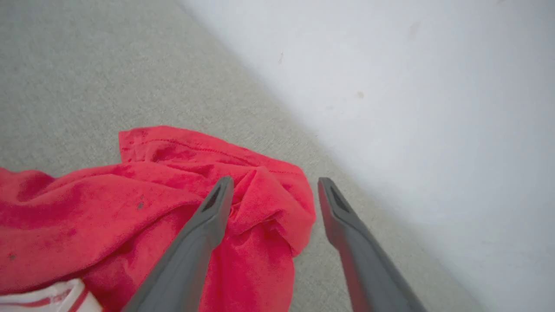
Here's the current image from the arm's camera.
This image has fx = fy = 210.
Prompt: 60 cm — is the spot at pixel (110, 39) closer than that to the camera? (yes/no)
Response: yes

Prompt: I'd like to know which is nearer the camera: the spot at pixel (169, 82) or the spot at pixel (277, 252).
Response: Should be the spot at pixel (277, 252).

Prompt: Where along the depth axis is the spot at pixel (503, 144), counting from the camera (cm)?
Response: Somewhere near 18.8 cm.

